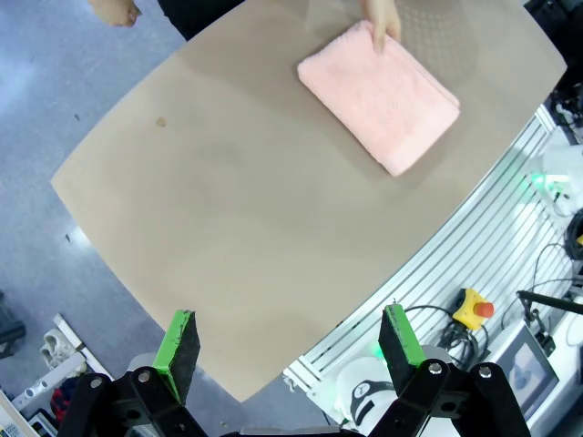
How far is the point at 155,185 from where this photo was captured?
568 mm

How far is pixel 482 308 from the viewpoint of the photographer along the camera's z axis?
2.172 feet

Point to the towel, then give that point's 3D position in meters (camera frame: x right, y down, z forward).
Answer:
(379, 96), at (0.155, -0.224, 0.537)

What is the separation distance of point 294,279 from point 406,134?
0.325 meters

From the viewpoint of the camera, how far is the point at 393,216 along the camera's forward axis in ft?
1.944

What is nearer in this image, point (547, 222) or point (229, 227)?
point (229, 227)

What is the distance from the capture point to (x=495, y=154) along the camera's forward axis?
1.983 feet

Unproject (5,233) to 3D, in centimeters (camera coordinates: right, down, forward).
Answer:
(-165.6, 5.5, 141.0)

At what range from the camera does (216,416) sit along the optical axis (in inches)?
60.44

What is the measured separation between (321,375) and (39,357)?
1.783 meters

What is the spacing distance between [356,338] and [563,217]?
2.374 feet

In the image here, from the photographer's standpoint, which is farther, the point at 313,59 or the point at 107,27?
the point at 107,27

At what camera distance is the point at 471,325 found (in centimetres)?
68.7

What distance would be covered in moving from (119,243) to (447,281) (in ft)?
2.435

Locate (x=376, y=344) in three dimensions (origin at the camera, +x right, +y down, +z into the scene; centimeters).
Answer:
(20.5, 28.8, 73.8)

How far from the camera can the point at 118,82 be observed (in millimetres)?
1424

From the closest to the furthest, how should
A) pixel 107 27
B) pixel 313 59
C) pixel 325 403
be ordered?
pixel 313 59
pixel 325 403
pixel 107 27

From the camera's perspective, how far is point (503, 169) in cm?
75.5
